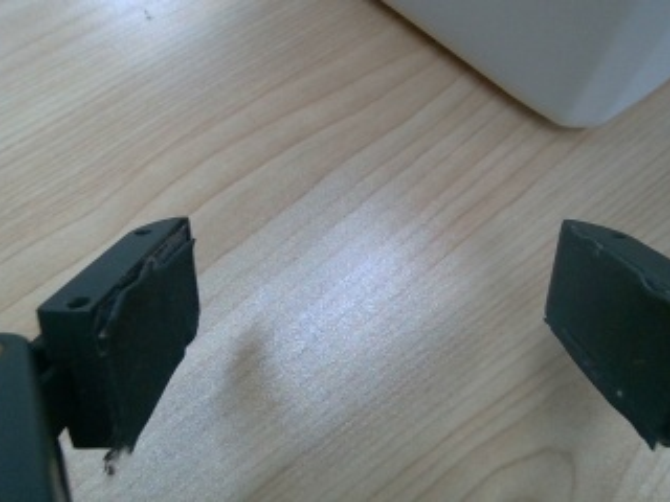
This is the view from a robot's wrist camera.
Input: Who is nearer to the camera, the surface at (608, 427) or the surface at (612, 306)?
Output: The surface at (612, 306).
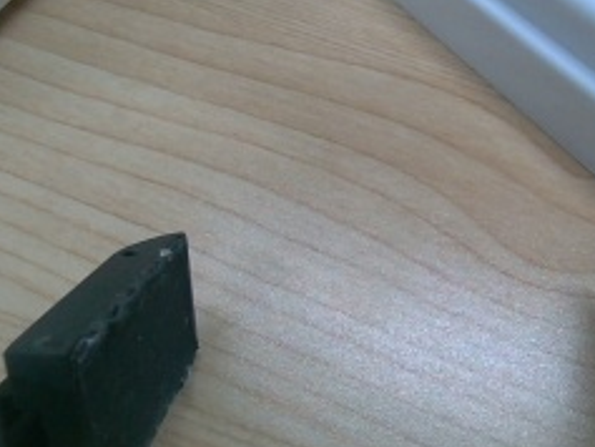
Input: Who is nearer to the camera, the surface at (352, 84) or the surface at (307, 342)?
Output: The surface at (307, 342).
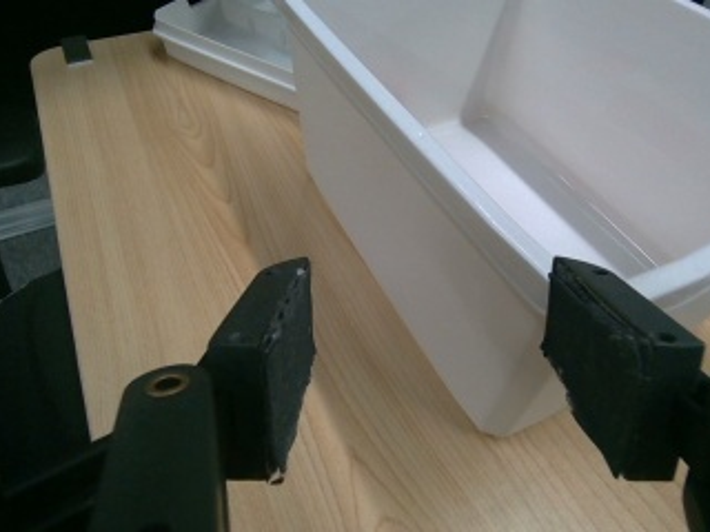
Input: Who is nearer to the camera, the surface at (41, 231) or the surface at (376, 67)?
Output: The surface at (376, 67).
